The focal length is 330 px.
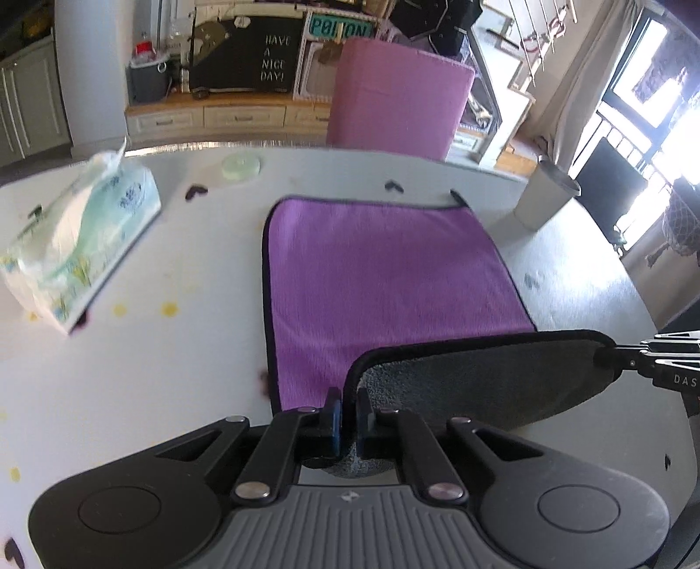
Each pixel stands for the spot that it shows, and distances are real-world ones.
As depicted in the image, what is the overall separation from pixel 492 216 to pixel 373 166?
0.624 feet

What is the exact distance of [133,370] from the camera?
8.58 inches

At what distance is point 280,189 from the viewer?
1.184 feet

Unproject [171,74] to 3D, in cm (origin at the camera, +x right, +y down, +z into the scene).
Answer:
(-105.2, -145.0, 130.7)

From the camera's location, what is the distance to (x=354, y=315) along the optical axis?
0.941 ft

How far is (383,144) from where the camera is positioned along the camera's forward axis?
5.319 ft

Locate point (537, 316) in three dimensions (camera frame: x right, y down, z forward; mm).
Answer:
(230, -3, 352)

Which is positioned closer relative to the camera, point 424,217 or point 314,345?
point 314,345

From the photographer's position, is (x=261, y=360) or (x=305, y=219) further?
(x=305, y=219)

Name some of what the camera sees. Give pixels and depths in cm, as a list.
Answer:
- white table (174, 372): 22.7 cm
- purple towel (385, 280): 31.7 cm
- pink chair (398, 96): 139.0 cm
- pale green coaster (240, 166): 35.3 cm
- tissue pack (78, 249): 19.8 cm

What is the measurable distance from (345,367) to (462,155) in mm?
2389

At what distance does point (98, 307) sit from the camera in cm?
23.4

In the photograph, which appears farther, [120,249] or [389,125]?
[389,125]

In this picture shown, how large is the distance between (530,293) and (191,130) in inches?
76.74

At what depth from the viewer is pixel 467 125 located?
186.6 centimetres

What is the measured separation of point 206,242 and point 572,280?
19.60 inches

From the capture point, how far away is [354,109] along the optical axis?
4.603ft

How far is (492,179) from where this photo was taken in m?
0.508
